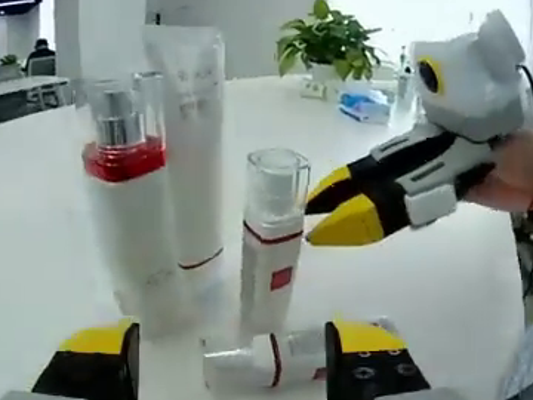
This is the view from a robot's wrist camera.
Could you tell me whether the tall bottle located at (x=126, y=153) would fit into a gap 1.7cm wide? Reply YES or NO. NO
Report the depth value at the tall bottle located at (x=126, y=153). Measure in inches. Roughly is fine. About 6in from the camera.
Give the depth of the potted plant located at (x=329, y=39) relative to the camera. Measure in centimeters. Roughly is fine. Around 99cm.
